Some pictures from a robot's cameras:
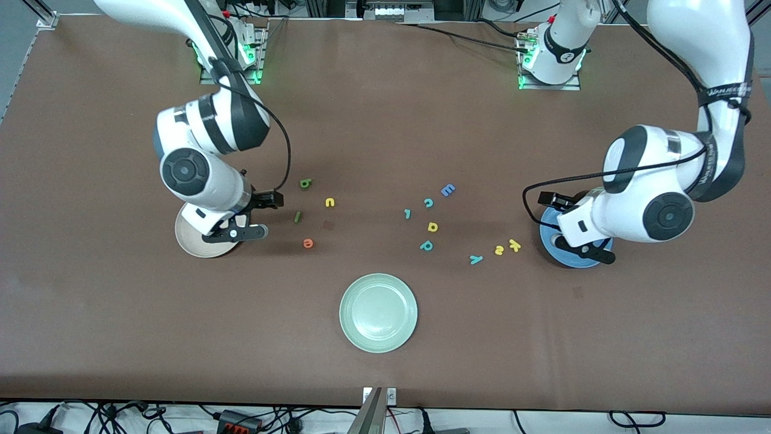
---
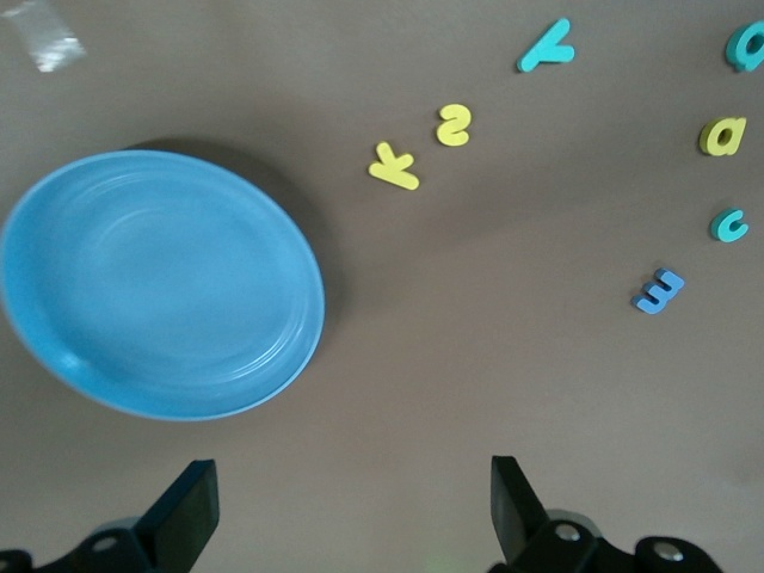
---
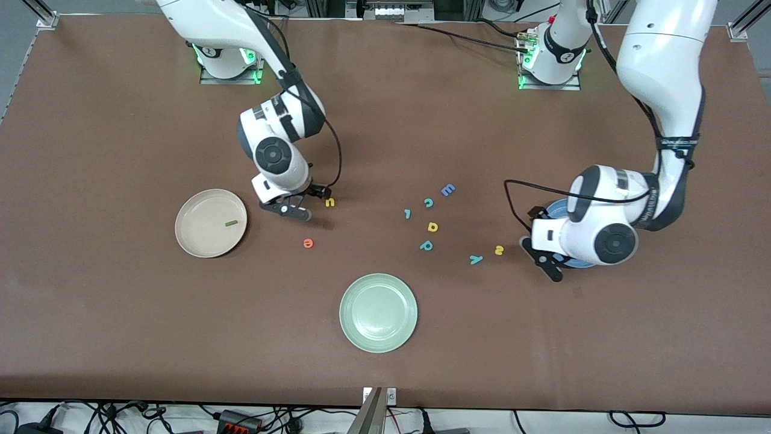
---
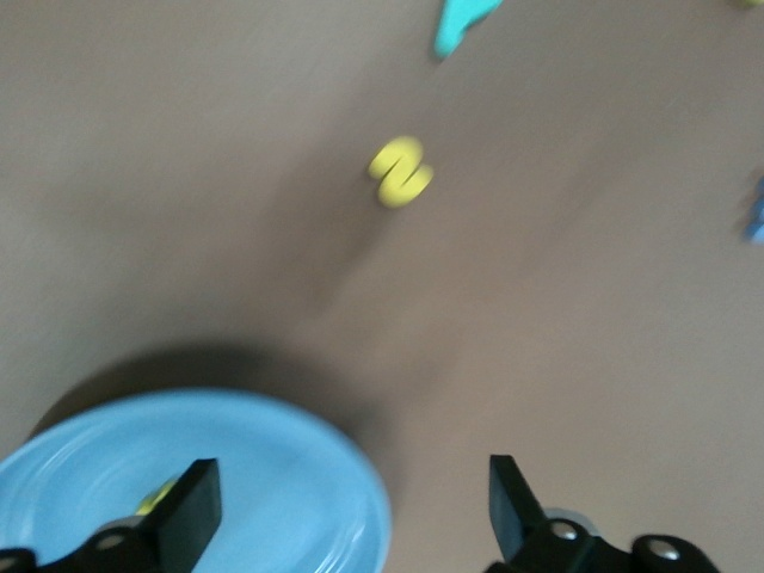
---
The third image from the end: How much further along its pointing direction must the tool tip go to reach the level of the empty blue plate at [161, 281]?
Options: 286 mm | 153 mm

153 mm

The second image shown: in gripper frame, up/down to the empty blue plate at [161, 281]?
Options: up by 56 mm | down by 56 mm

up by 56 mm

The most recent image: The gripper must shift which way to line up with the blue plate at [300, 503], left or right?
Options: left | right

left

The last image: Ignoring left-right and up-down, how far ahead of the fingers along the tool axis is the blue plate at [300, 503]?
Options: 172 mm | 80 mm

80 mm

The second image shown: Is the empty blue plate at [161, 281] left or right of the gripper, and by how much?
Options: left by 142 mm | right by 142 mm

left by 142 mm

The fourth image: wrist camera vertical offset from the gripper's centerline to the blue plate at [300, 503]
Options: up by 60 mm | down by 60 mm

down by 60 mm

